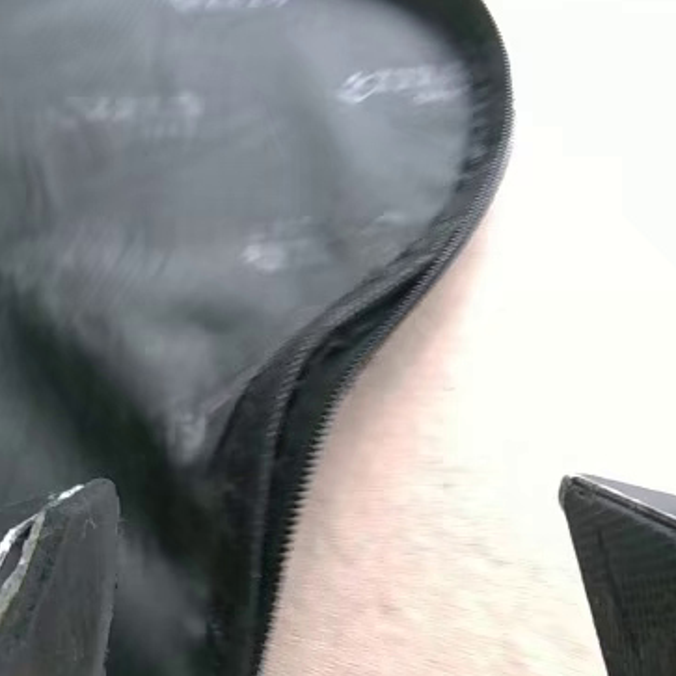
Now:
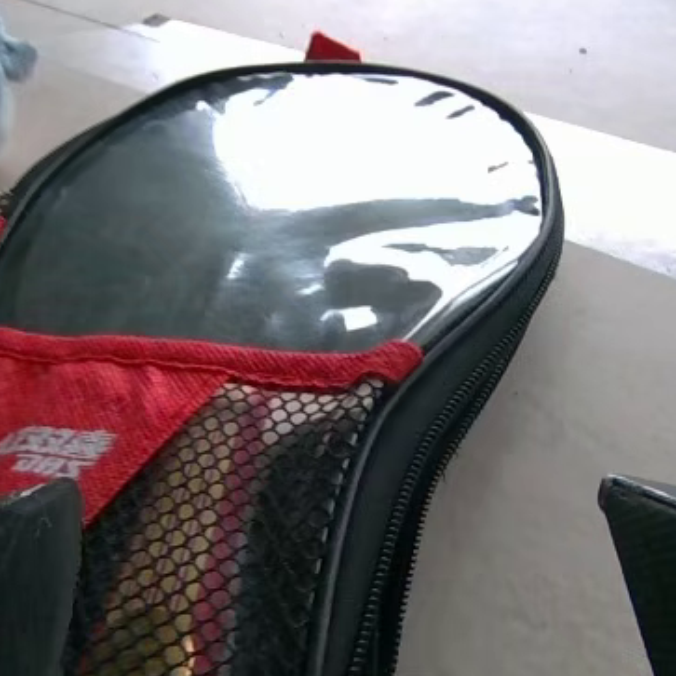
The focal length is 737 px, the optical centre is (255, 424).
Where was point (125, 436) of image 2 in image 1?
moved
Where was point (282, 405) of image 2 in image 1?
moved
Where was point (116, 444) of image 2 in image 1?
moved
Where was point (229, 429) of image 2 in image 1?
moved
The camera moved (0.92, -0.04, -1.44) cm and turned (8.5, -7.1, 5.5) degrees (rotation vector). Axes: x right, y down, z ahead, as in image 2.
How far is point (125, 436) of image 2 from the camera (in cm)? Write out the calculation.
In image 1: it moved, so can't triangulate
Estimated depth ≈ 16.0 cm
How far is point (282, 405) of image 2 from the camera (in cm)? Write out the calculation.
In image 1: it moved, so can't triangulate
Estimated depth ≈ 15.9 cm
